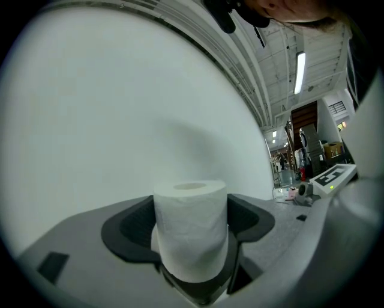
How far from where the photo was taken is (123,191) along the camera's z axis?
107mm

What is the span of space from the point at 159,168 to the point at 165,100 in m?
0.17

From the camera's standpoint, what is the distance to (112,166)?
0.346 ft

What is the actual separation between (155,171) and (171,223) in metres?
0.10

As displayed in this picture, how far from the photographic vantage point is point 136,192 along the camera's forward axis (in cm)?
11.7

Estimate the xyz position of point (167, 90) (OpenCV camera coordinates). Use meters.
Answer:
(-0.069, -0.176, 0.221)

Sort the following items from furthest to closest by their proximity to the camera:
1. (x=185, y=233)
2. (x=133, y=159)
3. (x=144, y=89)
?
1. (x=144, y=89)
2. (x=133, y=159)
3. (x=185, y=233)

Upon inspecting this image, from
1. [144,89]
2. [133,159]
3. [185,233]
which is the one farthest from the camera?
[144,89]

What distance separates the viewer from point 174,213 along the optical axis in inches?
2.37

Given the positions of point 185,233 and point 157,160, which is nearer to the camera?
point 185,233

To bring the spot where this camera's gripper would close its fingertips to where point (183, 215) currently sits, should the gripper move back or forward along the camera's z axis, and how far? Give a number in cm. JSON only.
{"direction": "back", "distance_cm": 5.1}

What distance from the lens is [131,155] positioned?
5.03 inches

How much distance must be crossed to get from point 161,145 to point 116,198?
0.12 m

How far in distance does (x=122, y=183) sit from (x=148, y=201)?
0.251 feet

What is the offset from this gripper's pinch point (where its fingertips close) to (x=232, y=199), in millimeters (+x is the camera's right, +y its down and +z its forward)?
(27, -13, -40)

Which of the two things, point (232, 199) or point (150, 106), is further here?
point (150, 106)

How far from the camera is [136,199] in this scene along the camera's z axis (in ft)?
0.22

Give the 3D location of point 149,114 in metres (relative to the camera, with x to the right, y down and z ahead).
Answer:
(-0.087, -0.079, 0.168)

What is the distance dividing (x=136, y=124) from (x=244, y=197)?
19.1cm

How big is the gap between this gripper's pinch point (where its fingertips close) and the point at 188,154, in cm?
10.8

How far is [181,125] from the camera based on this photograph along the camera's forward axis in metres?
0.22

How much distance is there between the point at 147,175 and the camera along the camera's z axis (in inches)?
5.35

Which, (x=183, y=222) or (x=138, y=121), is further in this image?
(x=138, y=121)

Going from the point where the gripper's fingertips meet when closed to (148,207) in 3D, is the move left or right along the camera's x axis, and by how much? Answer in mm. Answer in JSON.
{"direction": "left", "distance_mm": 45}

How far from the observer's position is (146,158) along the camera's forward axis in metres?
0.14

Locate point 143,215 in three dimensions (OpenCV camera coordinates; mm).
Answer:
(-40, 50, 59)

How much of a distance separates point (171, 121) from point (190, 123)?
0.06 meters
